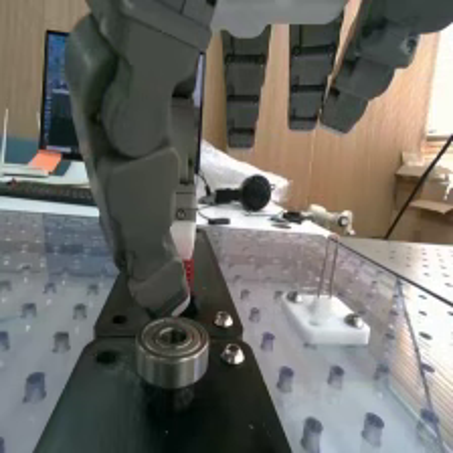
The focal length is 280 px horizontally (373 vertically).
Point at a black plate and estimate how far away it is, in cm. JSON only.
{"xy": [227, 405], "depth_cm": 9.1}
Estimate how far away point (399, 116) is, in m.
2.930
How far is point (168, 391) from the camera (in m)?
0.087
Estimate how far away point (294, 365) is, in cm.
13.0
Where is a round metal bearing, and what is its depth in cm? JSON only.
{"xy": [174, 354], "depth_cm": 8.3}
